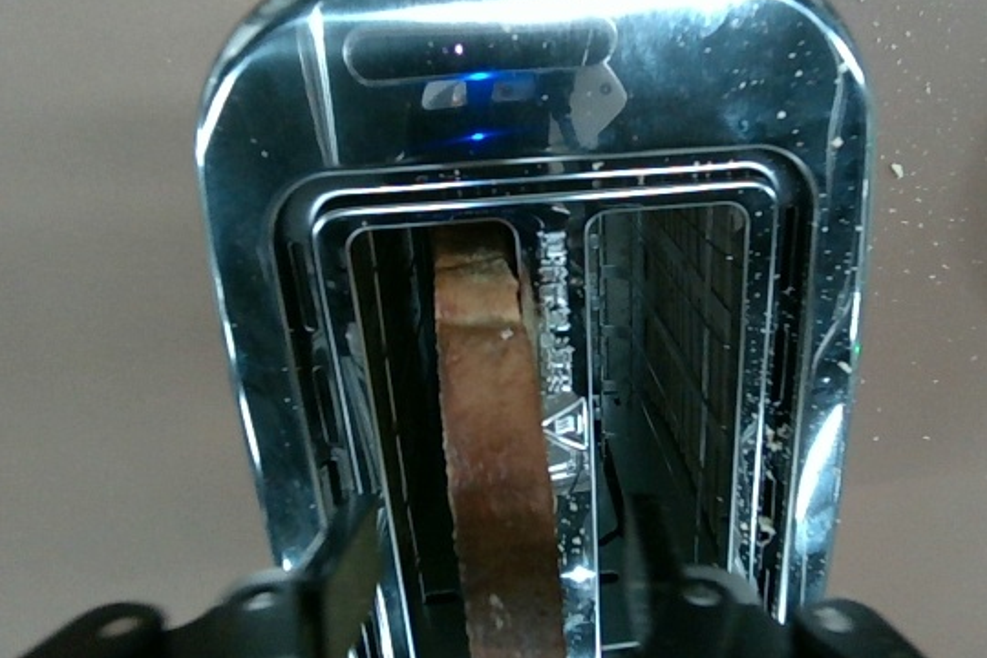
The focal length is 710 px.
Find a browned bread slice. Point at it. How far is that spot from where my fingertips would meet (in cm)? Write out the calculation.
Where the fingertips would meet: pixel (502, 527), depth ≈ 16.4 cm
Browned bread slice: pixel (499, 454), depth ≈ 12.8 cm
Forward = object depth - fingertip depth = 12.8 - 16.4 = -3.6 cm
Right of the fingertips ≈ 0.2 cm
Down from the fingertips ≈ -2.7 cm
Straight-line distance = √(forward² + right² + down²) = √((-3.6)² + 0.2² + (-2.7)²) = 4.5 cm
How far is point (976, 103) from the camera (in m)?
0.342
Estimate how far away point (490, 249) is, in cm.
16.2
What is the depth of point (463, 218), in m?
0.151
